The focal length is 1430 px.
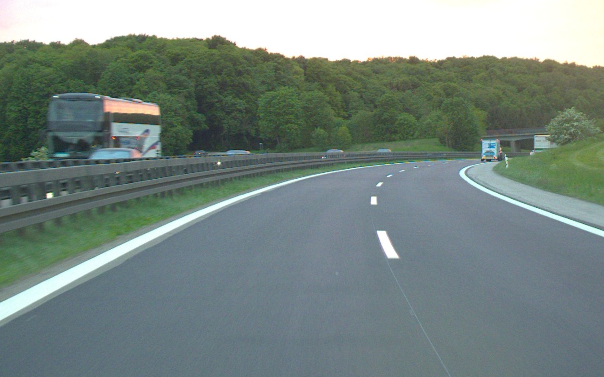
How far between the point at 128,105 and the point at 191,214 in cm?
3679

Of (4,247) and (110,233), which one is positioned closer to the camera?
(4,247)

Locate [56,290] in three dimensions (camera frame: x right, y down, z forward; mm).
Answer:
(-2513, 1035, 14695)

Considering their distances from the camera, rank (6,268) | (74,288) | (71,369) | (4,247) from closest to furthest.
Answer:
(71,369) < (74,288) < (6,268) < (4,247)

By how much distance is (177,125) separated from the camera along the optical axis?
77.3 m

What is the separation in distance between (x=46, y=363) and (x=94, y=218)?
14.5m

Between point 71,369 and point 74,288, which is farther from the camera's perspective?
point 74,288

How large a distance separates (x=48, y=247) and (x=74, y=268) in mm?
1267

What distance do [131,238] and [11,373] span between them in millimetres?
13021

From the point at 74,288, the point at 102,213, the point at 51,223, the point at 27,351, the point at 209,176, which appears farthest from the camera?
the point at 209,176

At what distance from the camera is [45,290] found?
14684mm

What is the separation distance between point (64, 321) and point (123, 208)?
15.9 meters

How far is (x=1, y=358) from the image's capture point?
10.1 m

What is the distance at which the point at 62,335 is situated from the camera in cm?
1134

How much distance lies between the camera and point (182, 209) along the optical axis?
1191 inches

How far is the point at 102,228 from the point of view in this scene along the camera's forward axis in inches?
906

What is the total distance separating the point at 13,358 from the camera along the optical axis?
10.1 meters

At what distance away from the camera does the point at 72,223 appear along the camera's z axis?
22919 millimetres

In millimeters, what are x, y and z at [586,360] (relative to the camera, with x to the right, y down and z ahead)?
(2034, 1221, 10243)

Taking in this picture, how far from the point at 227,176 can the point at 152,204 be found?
12.5 m

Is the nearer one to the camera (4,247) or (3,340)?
(3,340)

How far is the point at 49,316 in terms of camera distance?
12.6 meters

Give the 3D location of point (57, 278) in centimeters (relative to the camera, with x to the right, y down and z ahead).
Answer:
(-272, 99, 1597)
